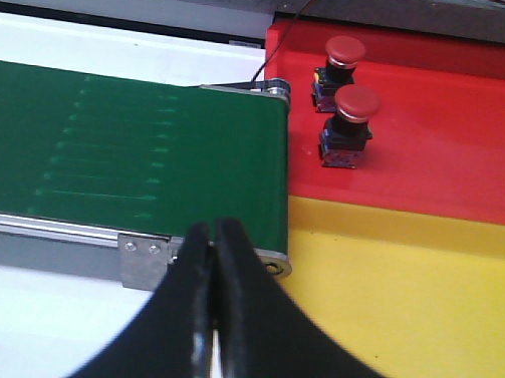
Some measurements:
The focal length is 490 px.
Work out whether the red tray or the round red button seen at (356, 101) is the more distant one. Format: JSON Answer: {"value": "red tray"}
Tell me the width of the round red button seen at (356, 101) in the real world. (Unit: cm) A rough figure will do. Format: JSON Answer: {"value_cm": 4}
